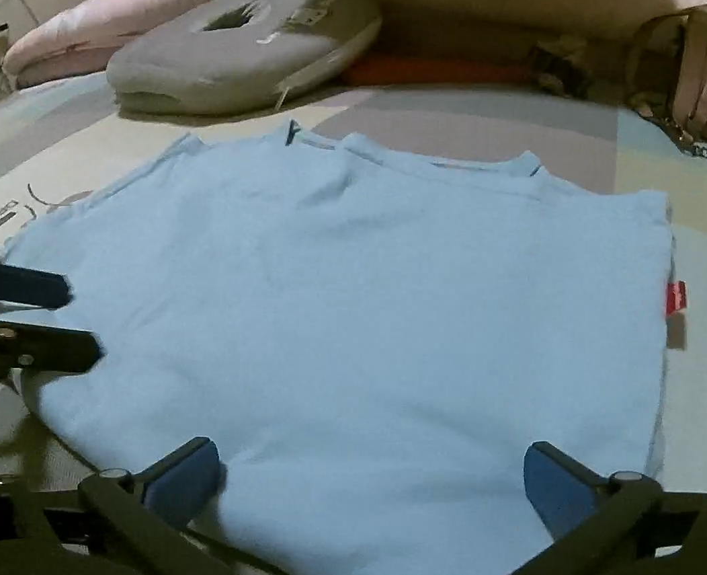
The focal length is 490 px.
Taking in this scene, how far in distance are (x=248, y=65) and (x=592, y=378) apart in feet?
1.388

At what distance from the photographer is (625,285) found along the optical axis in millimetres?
200

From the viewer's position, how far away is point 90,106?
0.651 meters

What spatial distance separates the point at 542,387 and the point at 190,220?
226 mm

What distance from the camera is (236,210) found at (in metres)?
0.297

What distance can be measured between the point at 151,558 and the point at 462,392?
12.5 cm

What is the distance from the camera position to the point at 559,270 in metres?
0.217

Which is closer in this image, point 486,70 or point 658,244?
point 658,244

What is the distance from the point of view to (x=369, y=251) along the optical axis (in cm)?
24.6

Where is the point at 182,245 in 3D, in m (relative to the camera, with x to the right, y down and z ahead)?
(-0.096, -0.025, 0.272)

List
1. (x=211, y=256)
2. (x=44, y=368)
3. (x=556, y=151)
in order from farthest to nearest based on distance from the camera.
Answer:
(x=556, y=151) > (x=211, y=256) > (x=44, y=368)

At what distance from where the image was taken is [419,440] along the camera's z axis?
15.3 cm

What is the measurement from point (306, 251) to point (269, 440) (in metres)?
0.115

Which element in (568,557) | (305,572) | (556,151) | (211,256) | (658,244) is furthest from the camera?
(556,151)

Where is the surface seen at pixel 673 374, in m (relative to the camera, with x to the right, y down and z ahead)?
(0.127, 0.032, 0.169)

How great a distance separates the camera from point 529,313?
0.644 feet

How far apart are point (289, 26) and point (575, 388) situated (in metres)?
0.494

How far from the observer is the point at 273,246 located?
25.9 centimetres

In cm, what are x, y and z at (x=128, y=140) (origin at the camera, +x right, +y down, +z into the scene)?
(-23.4, -15.7, 47.3)

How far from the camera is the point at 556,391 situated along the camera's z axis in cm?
16.2

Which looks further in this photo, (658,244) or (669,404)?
(658,244)

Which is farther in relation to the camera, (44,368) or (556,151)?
(556,151)

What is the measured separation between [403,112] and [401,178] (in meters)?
0.151
